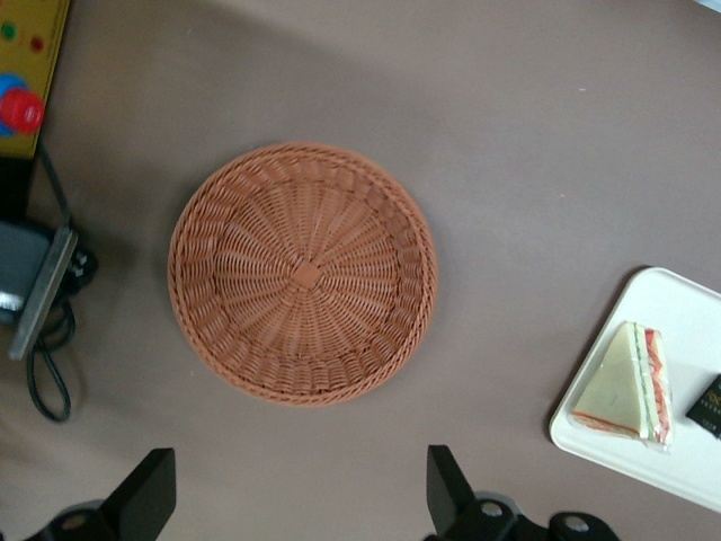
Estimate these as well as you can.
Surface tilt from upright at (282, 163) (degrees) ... 35
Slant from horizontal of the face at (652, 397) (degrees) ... 45
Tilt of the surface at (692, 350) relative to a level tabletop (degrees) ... 0
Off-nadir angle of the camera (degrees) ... 11
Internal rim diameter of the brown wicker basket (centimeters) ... 27.4
